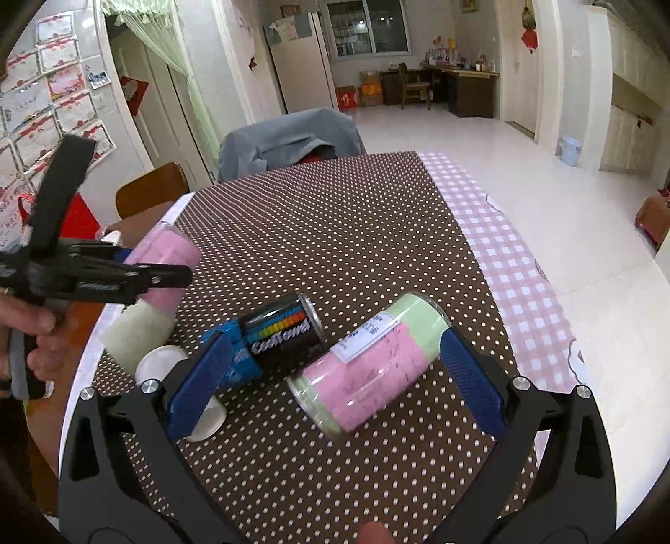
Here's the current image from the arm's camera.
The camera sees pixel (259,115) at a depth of 210.6 cm.
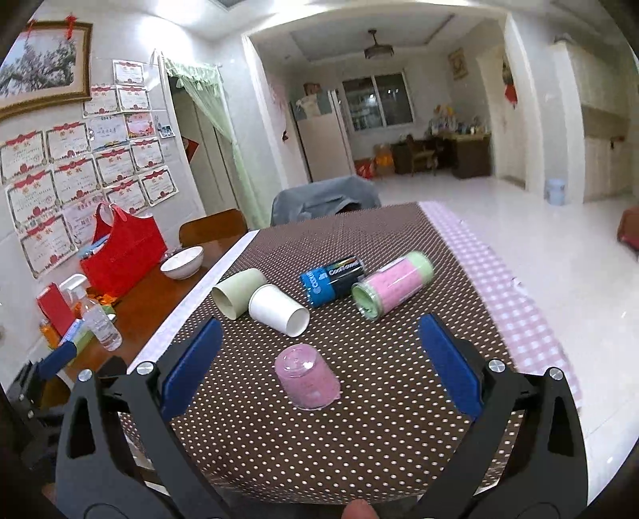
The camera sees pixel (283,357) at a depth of 26.6 cm.
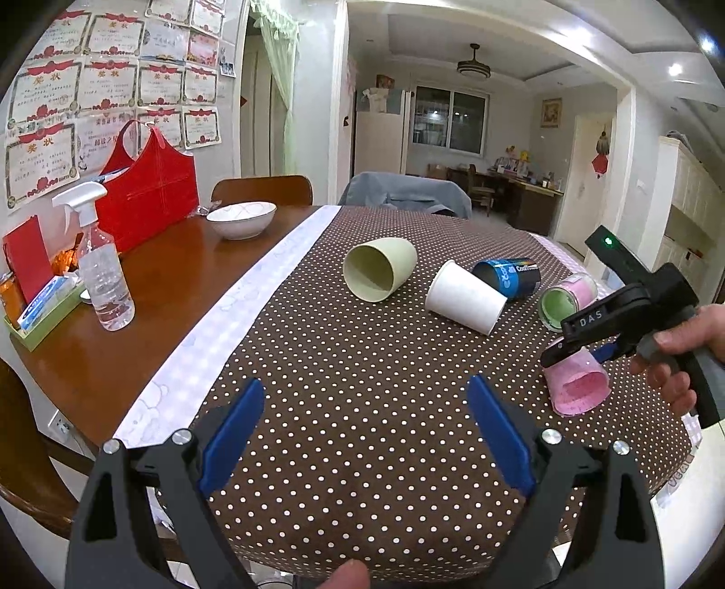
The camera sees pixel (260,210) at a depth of 63.3 cm.
